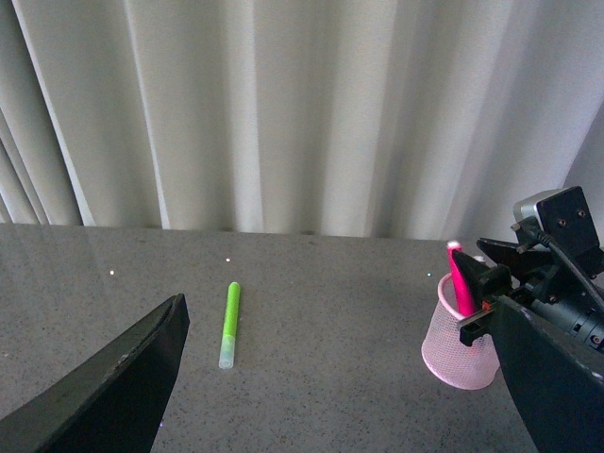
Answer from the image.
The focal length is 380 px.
point-to-point distance the pink cup at [459, 352]–the point at [159, 146]	0.49 m
closer to camera (the pink cup at [459, 352] vs the point at [559, 424])	the point at [559, 424]
the point at [261, 306] camera depth	0.50 m
3D distance between the point at [261, 306] and the point at [559, 424]	0.44 m
depth order the point at [292, 268] vs the point at [588, 238] - farther	the point at [292, 268]
distance the point at [292, 268] to the point at [427, 303]	0.20 m
depth of the point at [427, 303]	0.52 m
